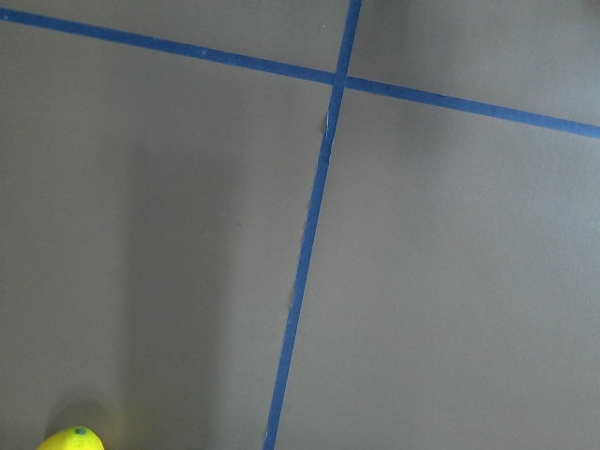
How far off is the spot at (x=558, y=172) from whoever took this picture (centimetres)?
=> Approximately 38.2 centimetres.
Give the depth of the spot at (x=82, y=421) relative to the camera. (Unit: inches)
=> 15.3 inches from the camera.
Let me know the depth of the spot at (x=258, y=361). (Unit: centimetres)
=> Its depth is about 38.9 centimetres.
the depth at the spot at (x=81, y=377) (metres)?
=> Roughly 0.387 metres.
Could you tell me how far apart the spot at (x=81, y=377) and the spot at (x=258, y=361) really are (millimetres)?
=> Close to 159 millimetres.
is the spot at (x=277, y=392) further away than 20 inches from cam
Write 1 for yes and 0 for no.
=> 0
